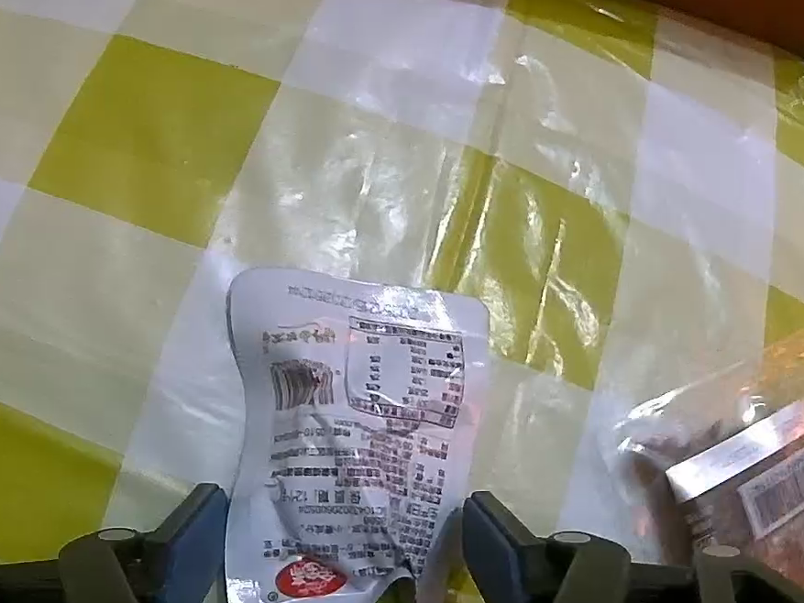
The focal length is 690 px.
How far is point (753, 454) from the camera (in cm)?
16.8
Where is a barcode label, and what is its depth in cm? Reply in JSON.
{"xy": [793, 483], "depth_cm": 16.8}
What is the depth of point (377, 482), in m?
0.157
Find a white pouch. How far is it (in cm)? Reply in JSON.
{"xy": [365, 379], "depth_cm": 16.4}
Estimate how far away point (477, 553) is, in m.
0.134
